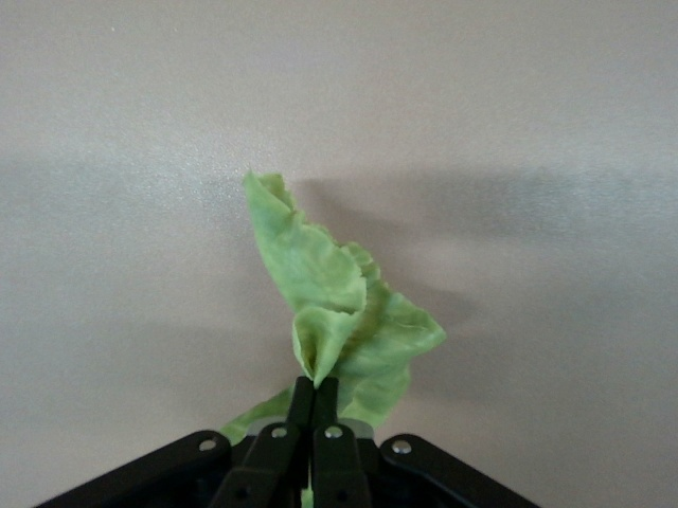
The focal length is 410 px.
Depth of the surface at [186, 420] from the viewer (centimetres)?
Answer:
21.5cm.
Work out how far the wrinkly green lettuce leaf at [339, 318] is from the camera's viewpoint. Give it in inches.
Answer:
5.8in.
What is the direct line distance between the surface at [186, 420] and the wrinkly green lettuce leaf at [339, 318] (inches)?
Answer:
4.8in.
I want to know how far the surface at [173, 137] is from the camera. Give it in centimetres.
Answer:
19.2cm.
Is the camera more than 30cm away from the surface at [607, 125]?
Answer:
No.
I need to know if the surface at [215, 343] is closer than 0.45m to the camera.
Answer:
Yes.
